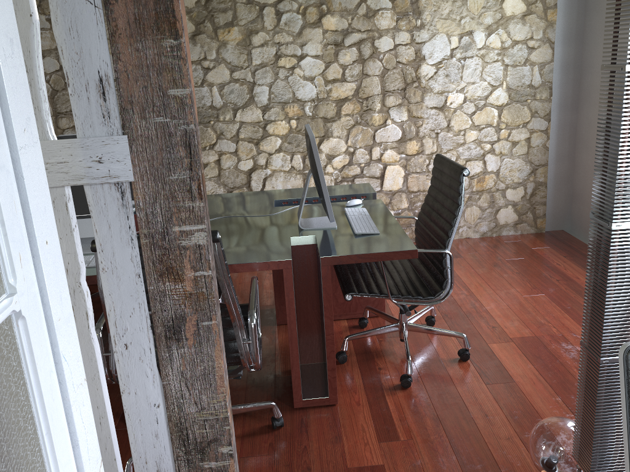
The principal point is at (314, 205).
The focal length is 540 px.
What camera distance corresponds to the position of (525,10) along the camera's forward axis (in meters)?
4.15

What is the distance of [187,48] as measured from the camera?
4.47ft

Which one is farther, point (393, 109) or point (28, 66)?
point (393, 109)

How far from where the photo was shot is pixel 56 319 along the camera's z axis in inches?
43.4

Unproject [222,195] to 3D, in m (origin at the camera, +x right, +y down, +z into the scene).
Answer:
(-0.60, -0.07, 3.50)

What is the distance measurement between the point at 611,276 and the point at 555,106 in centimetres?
329

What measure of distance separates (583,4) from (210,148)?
10.1 ft

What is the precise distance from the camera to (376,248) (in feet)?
7.79

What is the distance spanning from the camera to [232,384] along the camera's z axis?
273 cm

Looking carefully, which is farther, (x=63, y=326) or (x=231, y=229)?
(x=231, y=229)

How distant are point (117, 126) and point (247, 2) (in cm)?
294

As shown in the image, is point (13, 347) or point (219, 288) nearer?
point (13, 347)

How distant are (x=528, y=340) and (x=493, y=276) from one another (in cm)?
87

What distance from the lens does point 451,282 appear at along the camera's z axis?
2.54m

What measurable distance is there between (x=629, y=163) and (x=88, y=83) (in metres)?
1.36

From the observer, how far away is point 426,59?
13.8 ft

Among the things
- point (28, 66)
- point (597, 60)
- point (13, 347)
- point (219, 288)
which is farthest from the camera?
point (597, 60)

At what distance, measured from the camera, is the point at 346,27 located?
4.10 m

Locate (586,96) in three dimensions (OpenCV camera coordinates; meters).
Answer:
(2.12, -0.85, 4.27)

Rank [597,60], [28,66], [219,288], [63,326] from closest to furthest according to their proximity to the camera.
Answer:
[63,326]
[28,66]
[219,288]
[597,60]

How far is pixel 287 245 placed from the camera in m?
2.49

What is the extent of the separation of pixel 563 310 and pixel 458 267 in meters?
0.88

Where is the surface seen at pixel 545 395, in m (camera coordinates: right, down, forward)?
(1.05, 0.87, 2.49)
